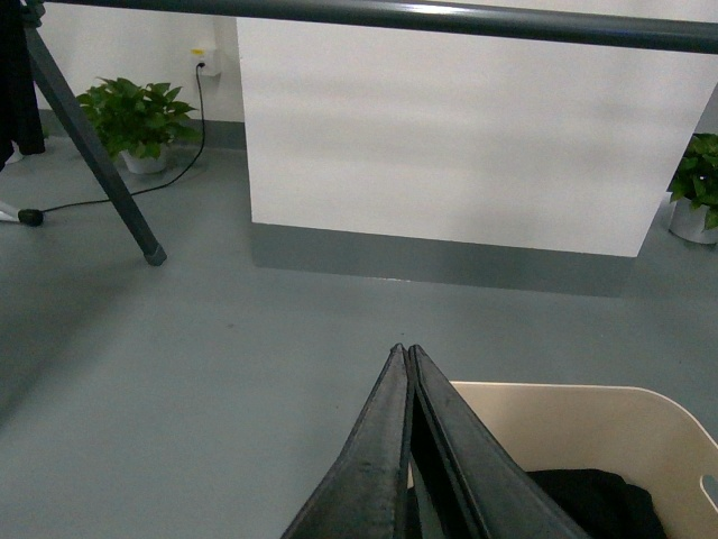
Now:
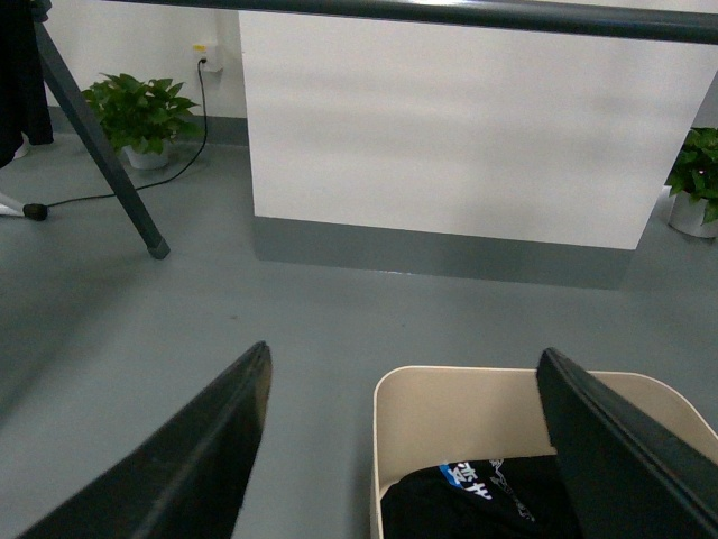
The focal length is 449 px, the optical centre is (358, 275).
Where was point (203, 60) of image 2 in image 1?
[201, 64]
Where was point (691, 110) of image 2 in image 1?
[693, 117]
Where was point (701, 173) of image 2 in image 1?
[702, 179]
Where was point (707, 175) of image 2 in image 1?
[708, 181]
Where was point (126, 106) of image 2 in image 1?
[123, 110]
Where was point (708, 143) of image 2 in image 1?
[709, 149]
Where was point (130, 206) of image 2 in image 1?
[125, 211]
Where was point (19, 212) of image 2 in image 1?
[14, 218]
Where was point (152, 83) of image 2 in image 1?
[149, 87]
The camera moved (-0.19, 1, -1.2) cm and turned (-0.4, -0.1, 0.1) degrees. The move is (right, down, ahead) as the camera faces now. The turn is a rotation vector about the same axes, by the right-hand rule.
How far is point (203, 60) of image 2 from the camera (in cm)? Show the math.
In image 1: (201, 64)
Lens distortion: small
Without the rotation = (201, 64) rotated by (0.4, 0.1, -0.1) degrees = (201, 61)
Parallax in x = 201 - 203 = -2 px, too small to triangulate
Depth: about 168.2 cm
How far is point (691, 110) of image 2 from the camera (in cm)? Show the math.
In image 1: (693, 117)
Lens distortion: small
Without the rotation = (693, 117) rotated by (0.4, 0.1, -0.1) degrees = (695, 113)
Parallax in x = 695 - 691 = 4 px, too small to triangulate
Depth: about 87.8 cm
